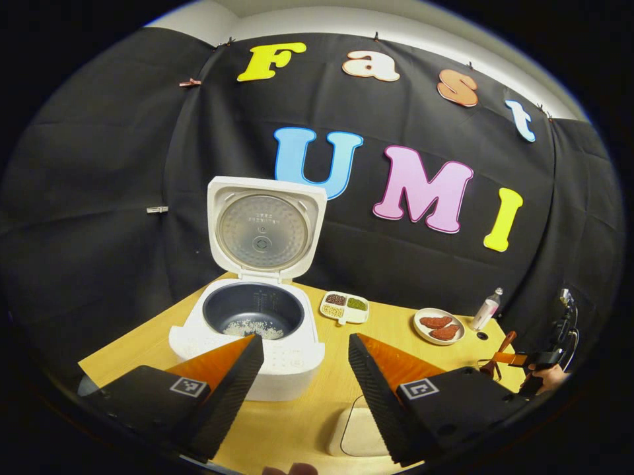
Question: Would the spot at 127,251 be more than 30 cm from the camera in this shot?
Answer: Yes.

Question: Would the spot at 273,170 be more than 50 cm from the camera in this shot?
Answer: Yes.

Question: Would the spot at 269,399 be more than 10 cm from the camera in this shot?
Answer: Yes.

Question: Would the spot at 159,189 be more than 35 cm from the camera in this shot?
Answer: Yes.

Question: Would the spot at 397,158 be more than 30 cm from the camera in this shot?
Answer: Yes.

